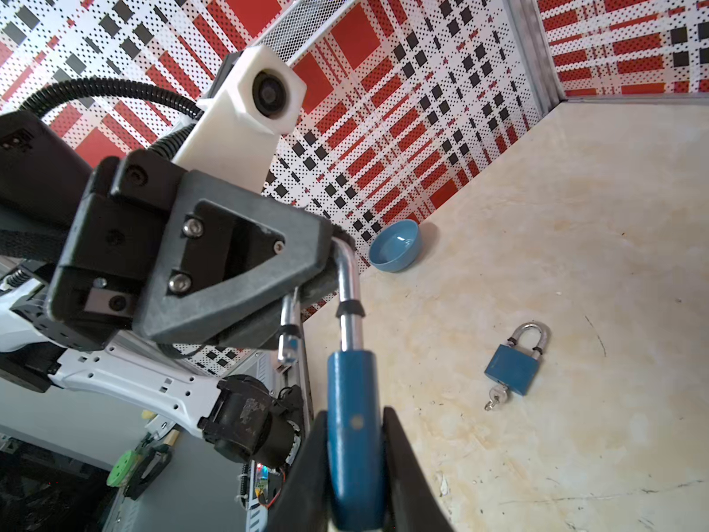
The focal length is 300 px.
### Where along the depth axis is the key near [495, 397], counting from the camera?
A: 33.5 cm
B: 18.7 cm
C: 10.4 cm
A

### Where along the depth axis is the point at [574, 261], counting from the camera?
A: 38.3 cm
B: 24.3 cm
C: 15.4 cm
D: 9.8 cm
A

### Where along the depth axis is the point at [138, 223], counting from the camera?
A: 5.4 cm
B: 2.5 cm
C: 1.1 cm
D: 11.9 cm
D

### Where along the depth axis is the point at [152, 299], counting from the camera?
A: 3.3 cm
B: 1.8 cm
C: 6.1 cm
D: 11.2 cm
D

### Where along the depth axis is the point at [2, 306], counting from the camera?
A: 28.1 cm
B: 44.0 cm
A

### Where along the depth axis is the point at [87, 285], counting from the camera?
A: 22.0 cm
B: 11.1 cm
B

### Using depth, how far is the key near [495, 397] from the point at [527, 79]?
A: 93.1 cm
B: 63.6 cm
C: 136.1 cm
B

